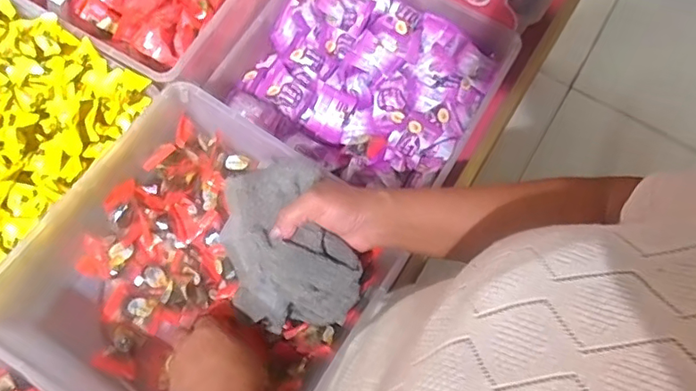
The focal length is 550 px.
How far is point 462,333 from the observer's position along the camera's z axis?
0.295m

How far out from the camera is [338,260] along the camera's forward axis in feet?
1.616

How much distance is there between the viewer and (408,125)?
65.5 centimetres

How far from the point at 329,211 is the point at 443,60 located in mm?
292

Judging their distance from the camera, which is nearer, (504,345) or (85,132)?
(504,345)

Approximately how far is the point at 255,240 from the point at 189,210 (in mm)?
163

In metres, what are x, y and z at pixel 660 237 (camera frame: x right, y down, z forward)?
(0.160, 0.022, 0.280)

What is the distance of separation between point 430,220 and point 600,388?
262 millimetres

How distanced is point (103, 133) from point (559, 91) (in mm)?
1290

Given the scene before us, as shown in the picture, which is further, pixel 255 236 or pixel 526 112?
pixel 526 112

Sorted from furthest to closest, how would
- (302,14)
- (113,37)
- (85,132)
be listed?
(302,14) > (113,37) > (85,132)

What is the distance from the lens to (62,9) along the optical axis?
0.647 metres

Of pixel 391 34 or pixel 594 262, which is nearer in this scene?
pixel 594 262

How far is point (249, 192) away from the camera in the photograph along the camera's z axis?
483 mm

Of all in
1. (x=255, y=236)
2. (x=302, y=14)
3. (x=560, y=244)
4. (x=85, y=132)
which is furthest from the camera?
(x=302, y=14)

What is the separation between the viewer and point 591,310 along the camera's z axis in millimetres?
264

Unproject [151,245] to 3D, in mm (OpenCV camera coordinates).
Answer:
(-214, 54, 596)

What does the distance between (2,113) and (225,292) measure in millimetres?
272

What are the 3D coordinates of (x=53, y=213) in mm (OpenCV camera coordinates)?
(-273, 17, 509)

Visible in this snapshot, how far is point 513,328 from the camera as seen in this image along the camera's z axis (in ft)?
0.919

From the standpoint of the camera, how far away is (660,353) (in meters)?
0.230

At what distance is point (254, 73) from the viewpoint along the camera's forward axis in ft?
2.258

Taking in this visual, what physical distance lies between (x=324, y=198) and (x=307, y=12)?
32.4cm
